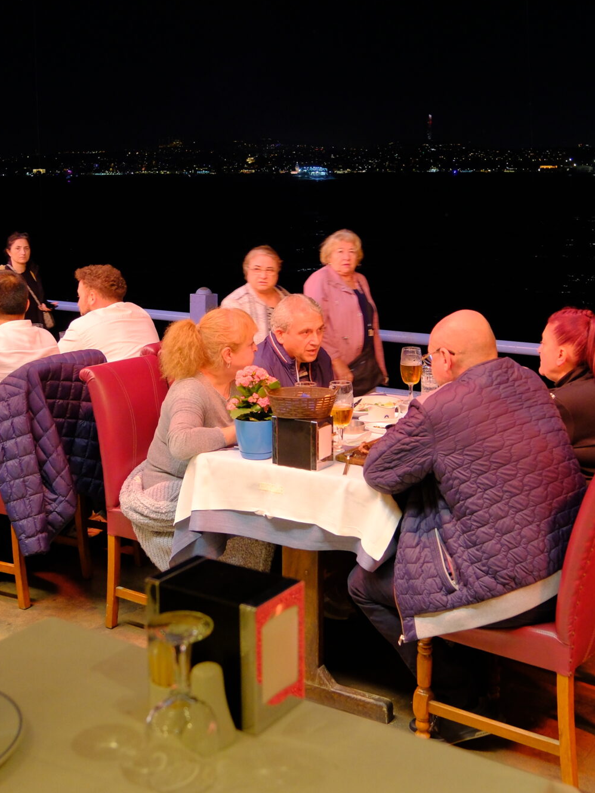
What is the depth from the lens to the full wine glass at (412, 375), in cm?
391.8
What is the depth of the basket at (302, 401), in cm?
316.7
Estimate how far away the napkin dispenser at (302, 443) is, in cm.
331.6
